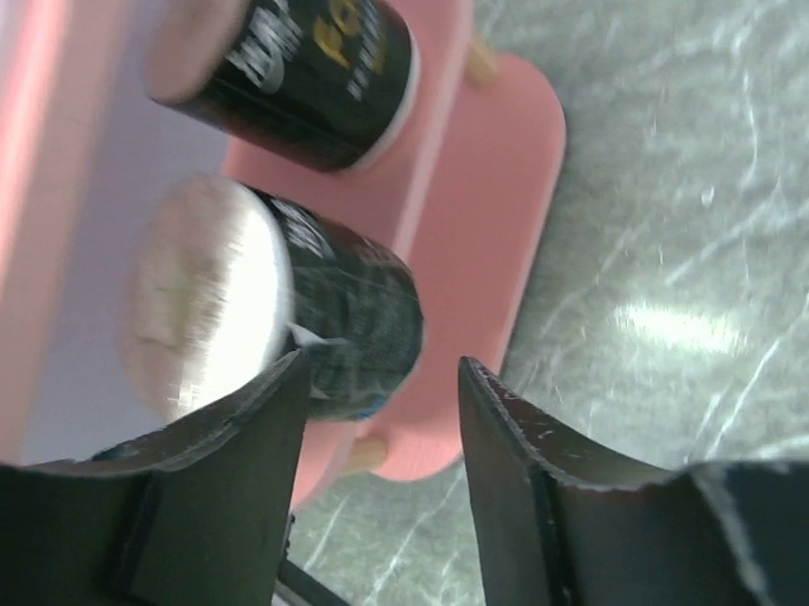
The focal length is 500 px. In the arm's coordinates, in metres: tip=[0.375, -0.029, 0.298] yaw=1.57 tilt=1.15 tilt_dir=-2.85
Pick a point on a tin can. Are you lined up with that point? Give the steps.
Tin can: at (310, 81)
Where the gripper would land if it went straight down: (592, 387)
Offset right in the picture ≈ -0.058 m
Offset up in the picture ≈ 0.130 m
Picture right, in the arm's axes = (cos(yaw), sin(yaw)) = (cos(1.57), sin(1.57)) = (0.001, 1.000)
Picture up, in the arm's axes = (-sin(yaw), cos(yaw)) = (-1.000, 0.001)
Move = offset right * picture right + offset up * picture up = -0.058 * (0.001, 1.000) + 0.130 * (-1.000, 0.001) = (-0.130, -0.058) m
Target = tip + move = (0.375, -0.029) + (-0.130, -0.058) = (0.245, -0.087) m
Length of the move = sqrt((-0.130)^2 + (-0.058)^2) = 0.142 m
Lined up (within 0.02 m)? 0.142 >= 0.02, so no
